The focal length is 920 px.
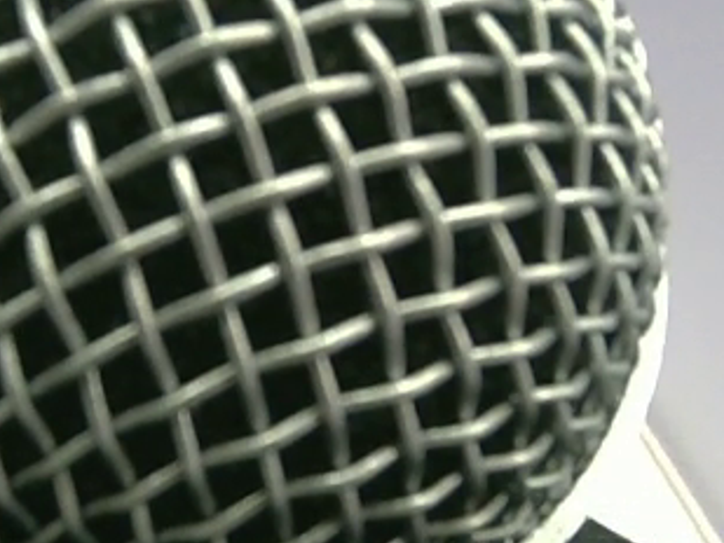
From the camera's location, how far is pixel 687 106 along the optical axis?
742 mm

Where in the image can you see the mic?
(209, 225)

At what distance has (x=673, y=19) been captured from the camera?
746 millimetres

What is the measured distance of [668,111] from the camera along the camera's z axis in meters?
0.762

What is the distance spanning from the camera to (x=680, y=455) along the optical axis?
31.01 inches

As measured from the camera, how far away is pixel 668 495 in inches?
30.06

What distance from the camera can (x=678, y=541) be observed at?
0.734m

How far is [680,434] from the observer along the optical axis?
0.786 m

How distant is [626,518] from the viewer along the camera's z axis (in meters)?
0.736
